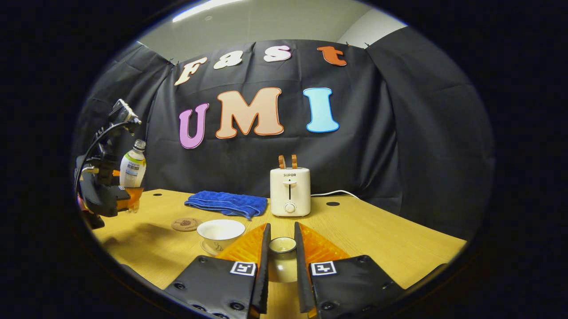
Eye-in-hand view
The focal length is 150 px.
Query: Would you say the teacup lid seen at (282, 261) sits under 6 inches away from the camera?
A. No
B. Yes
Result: B. Yes
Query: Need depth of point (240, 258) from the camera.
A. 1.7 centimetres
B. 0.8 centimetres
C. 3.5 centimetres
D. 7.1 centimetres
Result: D. 7.1 centimetres
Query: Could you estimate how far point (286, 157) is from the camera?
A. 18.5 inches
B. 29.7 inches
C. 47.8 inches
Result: B. 29.7 inches
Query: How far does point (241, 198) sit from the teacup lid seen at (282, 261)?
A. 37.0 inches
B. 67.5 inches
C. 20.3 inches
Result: C. 20.3 inches
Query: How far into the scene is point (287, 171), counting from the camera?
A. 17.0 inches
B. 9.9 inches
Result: A. 17.0 inches
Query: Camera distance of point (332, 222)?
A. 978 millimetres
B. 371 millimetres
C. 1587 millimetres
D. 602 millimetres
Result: B. 371 millimetres
